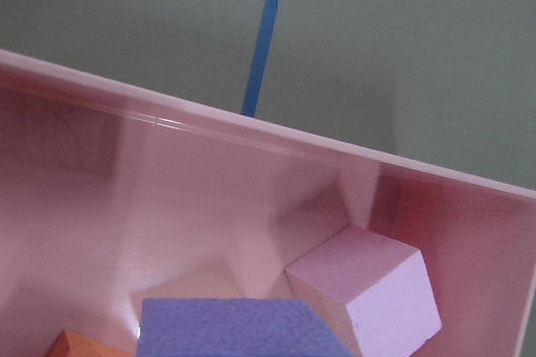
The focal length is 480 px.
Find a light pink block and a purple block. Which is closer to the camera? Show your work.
Light pink block: at (365, 281), depth ≈ 29.2 cm
Purple block: at (200, 344), depth ≈ 11.9 cm
Depths: 11.9 < 29.2
Closer to the camera: purple block
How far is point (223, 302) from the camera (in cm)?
14.0
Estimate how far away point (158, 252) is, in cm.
29.0
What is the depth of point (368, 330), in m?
0.287
